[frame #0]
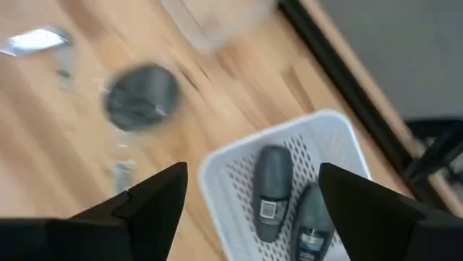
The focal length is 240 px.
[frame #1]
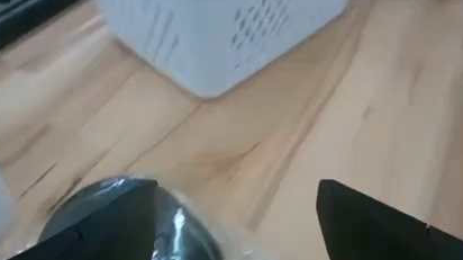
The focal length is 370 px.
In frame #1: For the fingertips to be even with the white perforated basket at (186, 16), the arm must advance 11.1 cm.
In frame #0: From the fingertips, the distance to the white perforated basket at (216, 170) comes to 19.4 cm.
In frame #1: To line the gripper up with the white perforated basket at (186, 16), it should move 2.3 cm to the left and 4.7 cm up.
